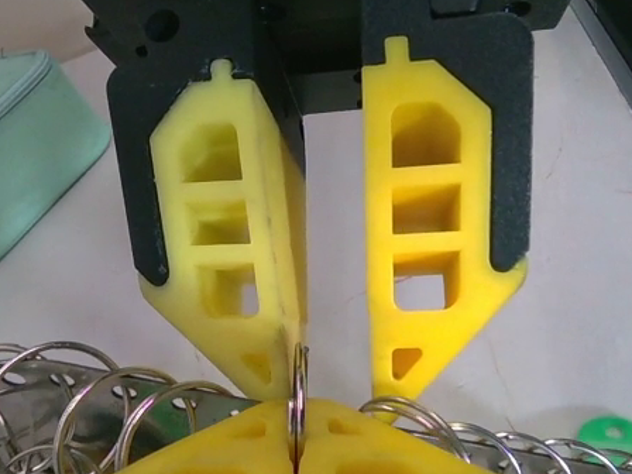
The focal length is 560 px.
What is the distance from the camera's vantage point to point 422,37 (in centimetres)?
8.6

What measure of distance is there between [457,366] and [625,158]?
128mm

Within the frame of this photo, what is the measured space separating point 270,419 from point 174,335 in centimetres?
21.9

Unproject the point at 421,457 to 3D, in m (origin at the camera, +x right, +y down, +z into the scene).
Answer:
(0.014, 0.029, 0.073)

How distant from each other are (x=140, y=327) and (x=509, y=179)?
25.6 cm

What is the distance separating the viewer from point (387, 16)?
8.6 cm

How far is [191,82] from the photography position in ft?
0.303

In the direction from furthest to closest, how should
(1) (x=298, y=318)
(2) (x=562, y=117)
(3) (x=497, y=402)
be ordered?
(2) (x=562, y=117) → (3) (x=497, y=402) → (1) (x=298, y=318)

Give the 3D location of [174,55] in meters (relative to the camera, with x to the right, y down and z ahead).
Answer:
(-0.024, -0.031, 0.093)

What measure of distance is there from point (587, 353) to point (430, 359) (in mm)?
140

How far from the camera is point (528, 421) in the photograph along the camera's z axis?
0.199m

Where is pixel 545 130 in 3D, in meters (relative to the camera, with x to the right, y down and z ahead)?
(0.118, -0.055, 0.290)

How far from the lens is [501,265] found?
90 mm

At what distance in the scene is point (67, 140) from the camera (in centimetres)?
42.4

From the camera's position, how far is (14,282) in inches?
14.90

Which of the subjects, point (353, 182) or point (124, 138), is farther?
point (353, 182)

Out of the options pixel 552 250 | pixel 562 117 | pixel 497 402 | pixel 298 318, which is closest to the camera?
pixel 298 318

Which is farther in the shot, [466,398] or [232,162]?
[466,398]

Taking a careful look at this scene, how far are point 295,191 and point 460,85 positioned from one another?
0.047m

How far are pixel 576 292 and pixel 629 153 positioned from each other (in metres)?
0.082

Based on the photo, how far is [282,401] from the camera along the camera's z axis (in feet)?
0.299

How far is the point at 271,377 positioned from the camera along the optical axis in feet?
0.325
